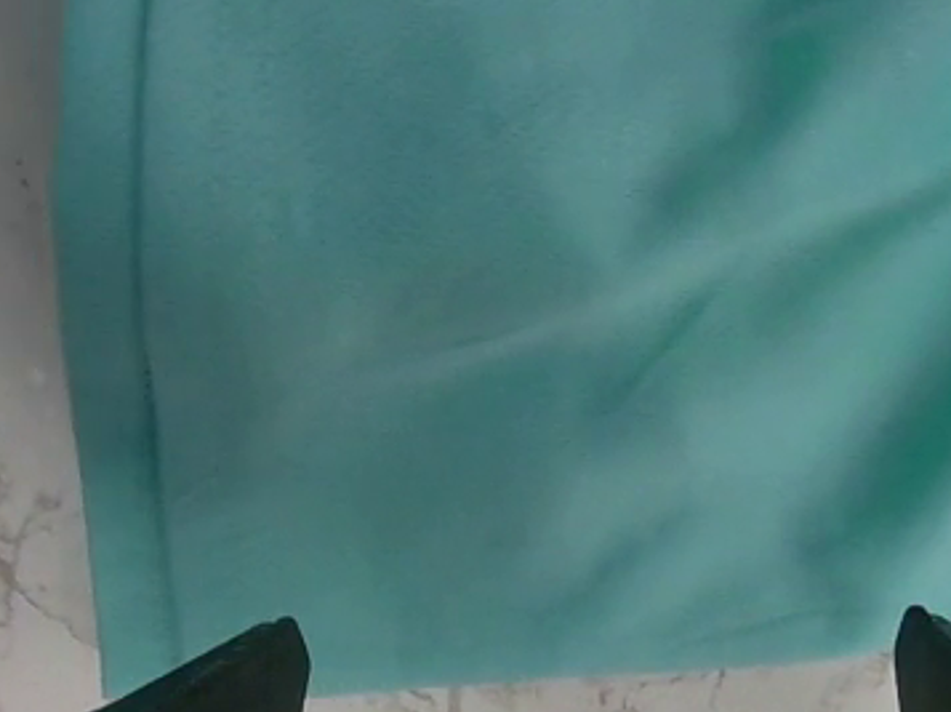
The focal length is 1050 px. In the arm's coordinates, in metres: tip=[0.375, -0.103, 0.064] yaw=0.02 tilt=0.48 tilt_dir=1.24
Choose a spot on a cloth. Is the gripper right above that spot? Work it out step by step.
Cloth: pixel (600, 268)
Going straight down, the gripper lands at: (548, 495)
Error right in the picture ≈ 0.010 m
Error up in the picture ≈ 0.043 m
Picture right, in the arm's axes = (cos(yaw), sin(yaw)) = (cos(0.02), sin(0.02)) = (1.000, 0.020)
Picture up, in the arm's axes = (-sin(yaw), cos(yaw)) = (-0.020, 1.000)
Move = error right * picture right + error up * picture up = 0.010 * (1.000, 0.020) + 0.043 * (-0.020, 1.000) = (0.009, 0.043) m
New position = tip + move = (0.375, -0.103) + (0.009, 0.043) = (0.384, -0.060) m
Length of the move = sqrt(0.009^2 + 0.043^2) = 0.044 m
Lined up (within 0.02 m)? 0.044 >= 0.02, so no
